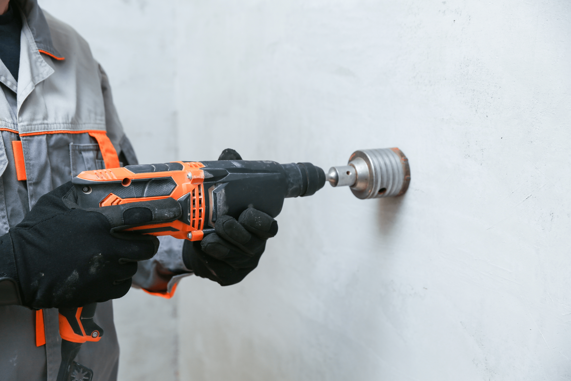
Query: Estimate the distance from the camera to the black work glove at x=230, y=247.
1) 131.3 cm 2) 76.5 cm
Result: 2) 76.5 cm
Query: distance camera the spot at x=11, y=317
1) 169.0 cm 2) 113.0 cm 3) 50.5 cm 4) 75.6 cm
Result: 4) 75.6 cm
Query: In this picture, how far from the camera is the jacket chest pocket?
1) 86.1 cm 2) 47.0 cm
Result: 1) 86.1 cm
